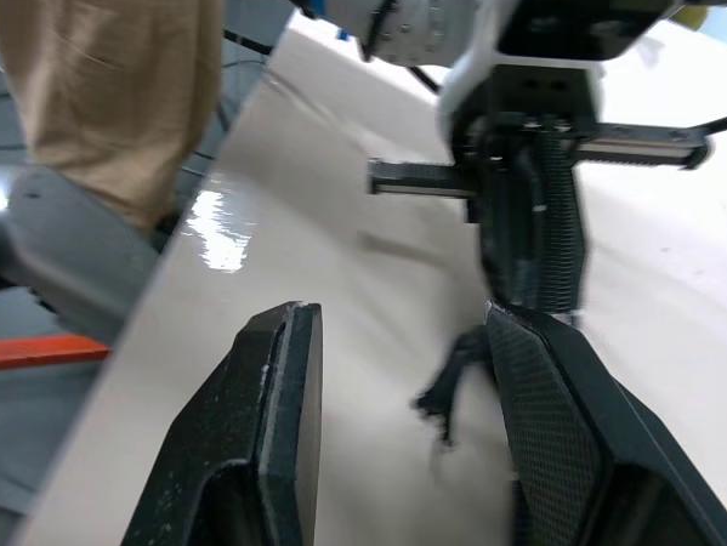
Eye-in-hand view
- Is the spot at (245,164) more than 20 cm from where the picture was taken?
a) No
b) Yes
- b
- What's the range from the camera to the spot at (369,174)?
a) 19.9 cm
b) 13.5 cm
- a
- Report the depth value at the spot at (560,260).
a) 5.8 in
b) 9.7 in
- a
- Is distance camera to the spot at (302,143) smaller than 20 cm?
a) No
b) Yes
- a
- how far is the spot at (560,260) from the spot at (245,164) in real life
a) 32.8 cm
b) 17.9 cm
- b
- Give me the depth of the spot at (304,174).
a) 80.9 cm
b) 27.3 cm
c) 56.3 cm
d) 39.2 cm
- b
